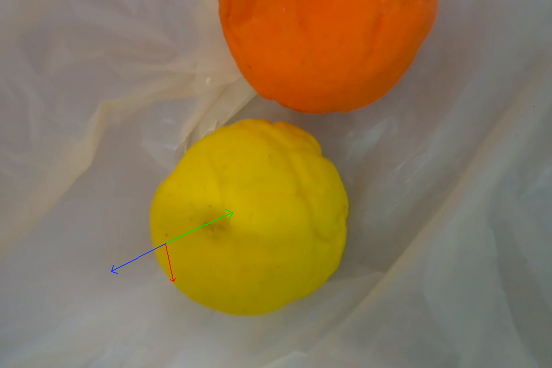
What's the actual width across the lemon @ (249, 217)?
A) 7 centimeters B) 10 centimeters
A)
